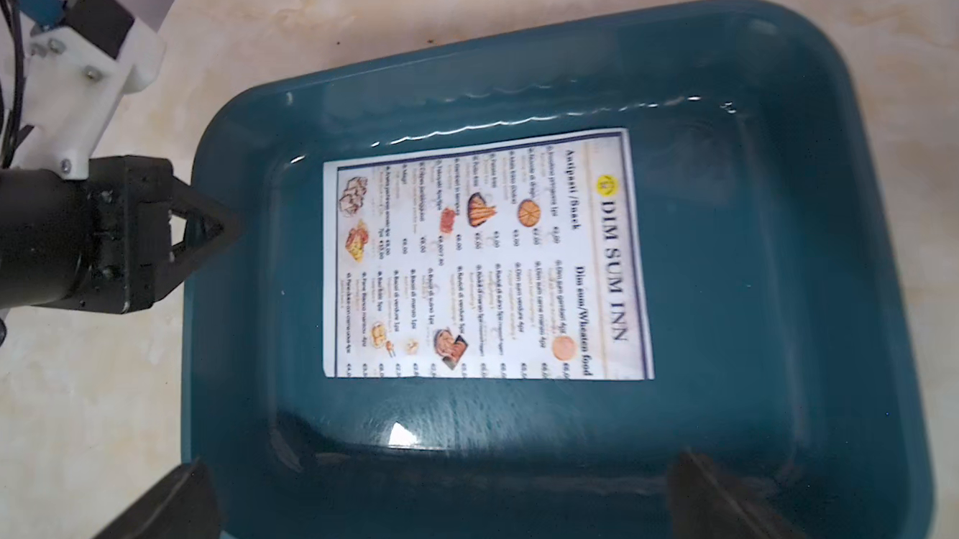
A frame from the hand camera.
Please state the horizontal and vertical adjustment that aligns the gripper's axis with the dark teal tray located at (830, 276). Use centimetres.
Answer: Right by 19.1 cm; down by 4.6 cm.
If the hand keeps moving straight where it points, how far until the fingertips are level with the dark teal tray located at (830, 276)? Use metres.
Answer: Approx. 0.141 m.
